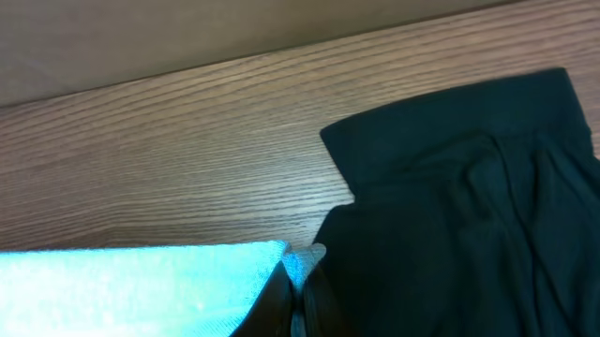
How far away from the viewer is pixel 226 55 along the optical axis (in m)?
0.313

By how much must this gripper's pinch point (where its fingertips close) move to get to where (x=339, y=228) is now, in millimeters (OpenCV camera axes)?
(36, 17, 160)

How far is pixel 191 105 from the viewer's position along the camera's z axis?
0.305m

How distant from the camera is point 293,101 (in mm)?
292

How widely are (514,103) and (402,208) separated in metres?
0.134

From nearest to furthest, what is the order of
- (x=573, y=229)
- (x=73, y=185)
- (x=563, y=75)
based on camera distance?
(x=573, y=229), (x=563, y=75), (x=73, y=185)

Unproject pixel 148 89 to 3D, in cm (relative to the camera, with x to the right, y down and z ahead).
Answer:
(-15.5, -8.1, 31.6)

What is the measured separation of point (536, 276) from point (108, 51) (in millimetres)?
397

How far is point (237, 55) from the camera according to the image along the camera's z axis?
0.314 meters

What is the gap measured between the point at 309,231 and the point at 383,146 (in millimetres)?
98

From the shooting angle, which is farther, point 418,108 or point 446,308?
point 418,108

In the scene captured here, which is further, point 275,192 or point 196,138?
point 196,138

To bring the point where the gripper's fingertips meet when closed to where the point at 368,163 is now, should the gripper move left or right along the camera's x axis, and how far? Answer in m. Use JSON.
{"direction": "right", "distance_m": 0.062}

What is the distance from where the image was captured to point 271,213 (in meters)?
0.267

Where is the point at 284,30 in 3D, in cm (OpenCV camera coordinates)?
(-1.2, -13.0, 28.7)

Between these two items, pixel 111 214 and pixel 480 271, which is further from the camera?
pixel 111 214

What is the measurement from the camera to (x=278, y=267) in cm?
8.6

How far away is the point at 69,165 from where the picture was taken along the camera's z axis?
0.999 ft

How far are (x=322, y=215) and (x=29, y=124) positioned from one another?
1.074ft

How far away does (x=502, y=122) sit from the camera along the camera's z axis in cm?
25.5

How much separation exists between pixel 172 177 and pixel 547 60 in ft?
1.181

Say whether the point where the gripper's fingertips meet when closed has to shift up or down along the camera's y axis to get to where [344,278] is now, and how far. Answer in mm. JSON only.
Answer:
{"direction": "down", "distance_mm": 54}

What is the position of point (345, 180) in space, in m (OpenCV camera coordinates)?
(0.042, 0.011, 0.265)

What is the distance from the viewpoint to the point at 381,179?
0.259 m

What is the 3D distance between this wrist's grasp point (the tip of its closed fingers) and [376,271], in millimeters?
167

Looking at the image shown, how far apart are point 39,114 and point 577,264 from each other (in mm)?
508

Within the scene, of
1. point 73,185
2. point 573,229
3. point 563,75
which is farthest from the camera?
point 73,185
